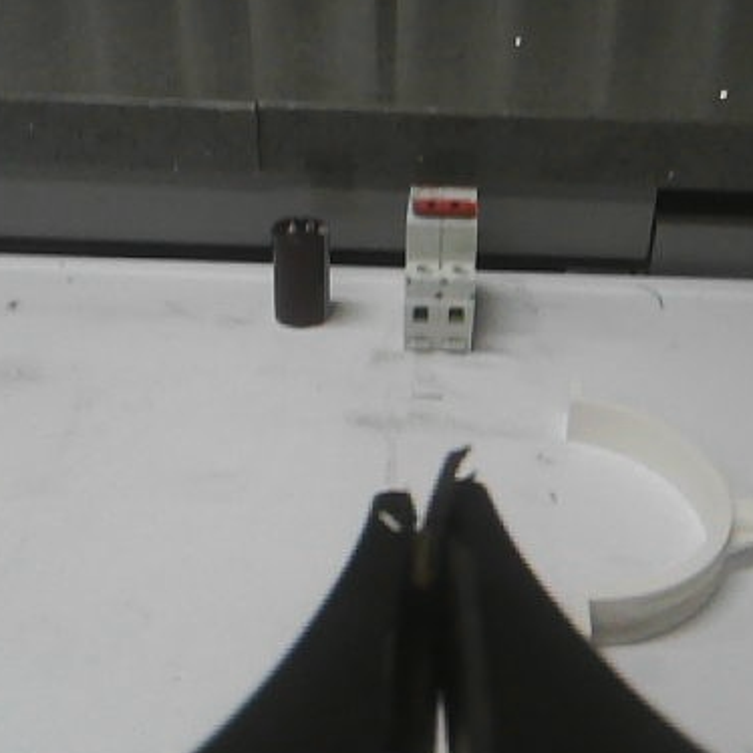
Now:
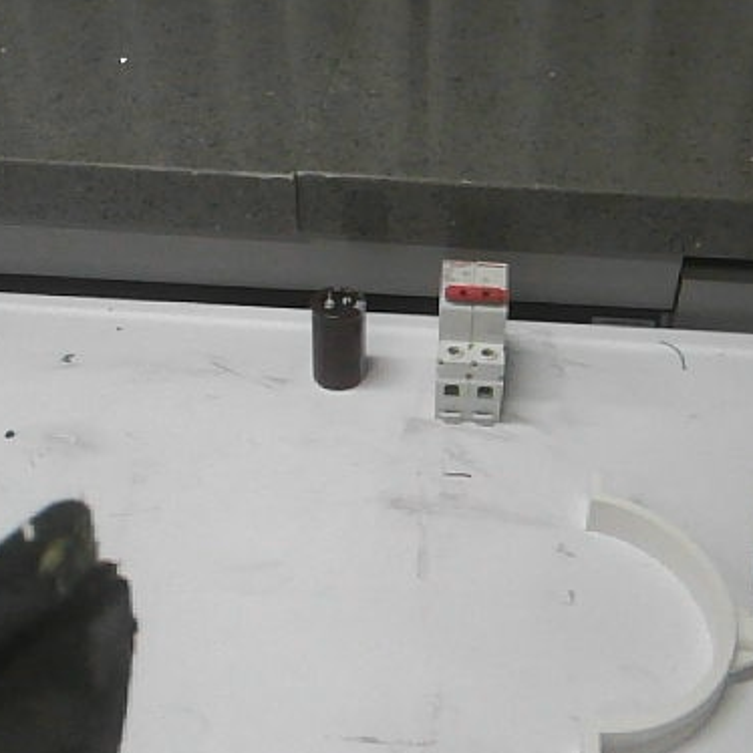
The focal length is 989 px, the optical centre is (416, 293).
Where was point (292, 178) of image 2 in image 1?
[254, 108]
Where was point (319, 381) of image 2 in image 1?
[280, 319]
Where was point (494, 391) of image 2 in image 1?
[465, 314]
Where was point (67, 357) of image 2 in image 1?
[13, 303]
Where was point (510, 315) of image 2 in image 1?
[481, 268]
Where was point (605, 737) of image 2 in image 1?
[594, 607]
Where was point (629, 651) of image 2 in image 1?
[617, 543]
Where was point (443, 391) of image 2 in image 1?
[412, 317]
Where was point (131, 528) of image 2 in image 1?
[73, 446]
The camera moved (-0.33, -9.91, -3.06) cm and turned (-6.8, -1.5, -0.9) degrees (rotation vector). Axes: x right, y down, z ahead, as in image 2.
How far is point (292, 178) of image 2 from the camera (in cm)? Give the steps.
In image 1: (254, 108)
Lens distortion: small
Corrected for the turn = (254, 108) rotated by (6.8, 1.5, 0.9) degrees = (280, -18)
Disparity in y = -18 - 178 = -196 px
Pixels from centre = -18 - 293 = -311 px
Depth = (focal length * move down - pixels from centre * move ahead) / disparity = (989 * (-9.91) - (-311) * (-3.06)) / (-196) = (-9800.99 - 951.66) / (-196) = -10752.65 / (-196) = 54.9 cm
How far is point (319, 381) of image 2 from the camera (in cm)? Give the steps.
In image 1: (280, 319)
Lens distortion: small
Corrected for the turn = (280, 319) rotated by (6.8, 1.5, 0.9) degrees = (306, 200)
Disparity in y = 200 - 381 = -181 px
Pixels from centre = 200 - 293 = -93 px
Depth = (focal length * move down - pixels from centre * move ahead) / disparity = (989 * (-9.91) - (-93) * (-3.06)) / (-181) = (-9800.99 - 284.58) / (-181) = -10085.57 / (-181) = 55.7 cm
